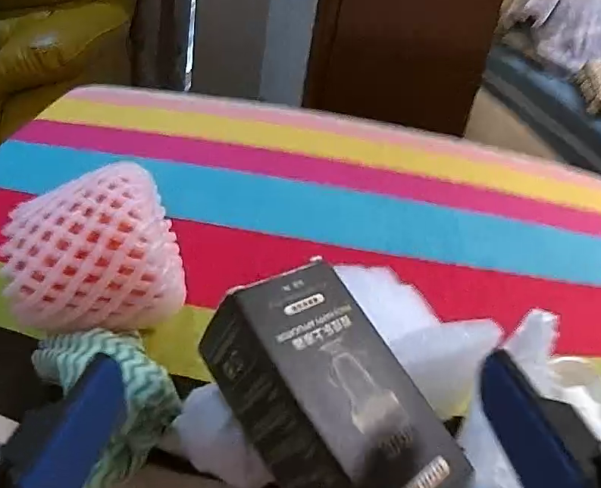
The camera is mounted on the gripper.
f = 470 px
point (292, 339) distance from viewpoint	5.3 in
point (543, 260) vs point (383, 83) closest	point (543, 260)
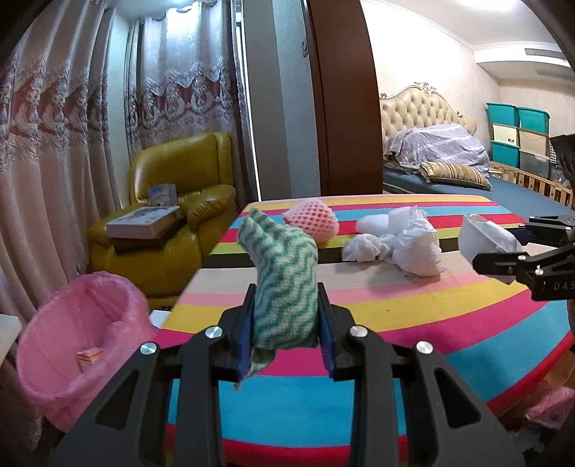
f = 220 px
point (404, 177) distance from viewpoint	63.3 in
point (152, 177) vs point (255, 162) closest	point (152, 177)
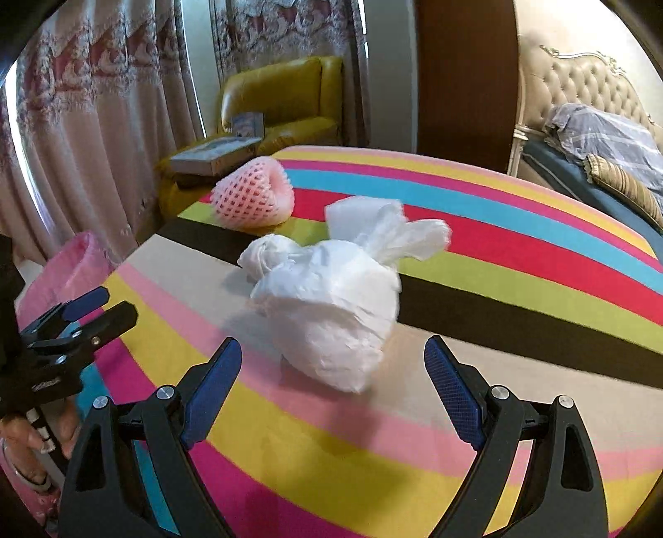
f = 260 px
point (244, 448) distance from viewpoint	4.8 in
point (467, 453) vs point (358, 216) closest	point (467, 453)
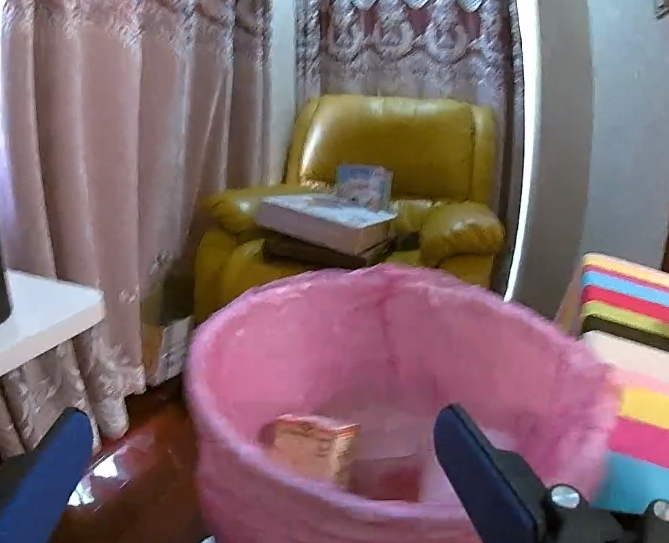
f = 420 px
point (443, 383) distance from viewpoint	13.2 in
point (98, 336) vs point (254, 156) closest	point (98, 336)
